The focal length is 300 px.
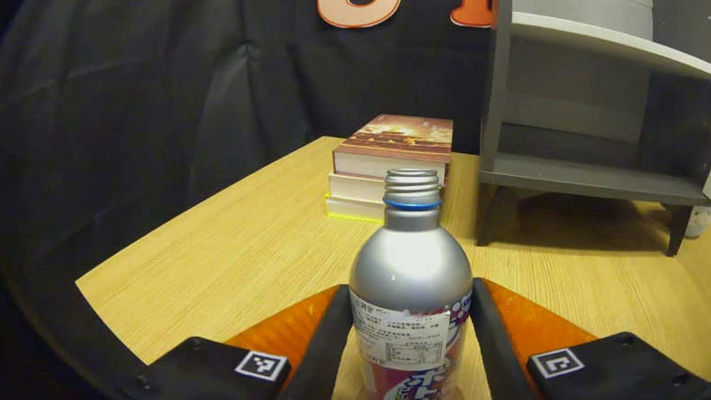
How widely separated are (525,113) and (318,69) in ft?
2.023

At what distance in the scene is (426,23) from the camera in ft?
1.887

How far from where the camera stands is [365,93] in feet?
2.565

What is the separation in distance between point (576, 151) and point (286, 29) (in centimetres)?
89.0

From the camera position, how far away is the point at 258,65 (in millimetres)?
808

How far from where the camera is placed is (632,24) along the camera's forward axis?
0.272 meters

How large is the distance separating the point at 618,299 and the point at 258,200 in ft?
1.992

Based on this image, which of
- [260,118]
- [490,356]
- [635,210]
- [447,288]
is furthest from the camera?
[260,118]

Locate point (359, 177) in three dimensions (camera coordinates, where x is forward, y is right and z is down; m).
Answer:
(0.443, 0.006, -0.039)

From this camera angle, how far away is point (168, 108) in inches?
26.05

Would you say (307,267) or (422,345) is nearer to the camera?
(422,345)

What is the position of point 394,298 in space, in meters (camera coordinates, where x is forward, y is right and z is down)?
(0.113, 0.014, 0.047)

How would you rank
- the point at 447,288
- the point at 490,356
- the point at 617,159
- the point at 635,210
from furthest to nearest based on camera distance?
the point at 635,210
the point at 617,159
the point at 447,288
the point at 490,356

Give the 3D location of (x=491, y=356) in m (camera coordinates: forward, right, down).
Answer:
(0.090, 0.048, 0.073)

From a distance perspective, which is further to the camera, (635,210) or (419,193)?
(635,210)

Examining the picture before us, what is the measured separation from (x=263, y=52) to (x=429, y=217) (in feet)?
2.983

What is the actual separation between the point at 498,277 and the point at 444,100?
0.554 meters

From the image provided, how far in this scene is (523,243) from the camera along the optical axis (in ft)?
1.221

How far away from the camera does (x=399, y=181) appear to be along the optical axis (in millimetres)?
124

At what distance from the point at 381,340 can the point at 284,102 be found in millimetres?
919

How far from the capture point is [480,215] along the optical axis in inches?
17.97

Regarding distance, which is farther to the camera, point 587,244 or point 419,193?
point 587,244

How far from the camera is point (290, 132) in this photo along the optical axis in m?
0.948
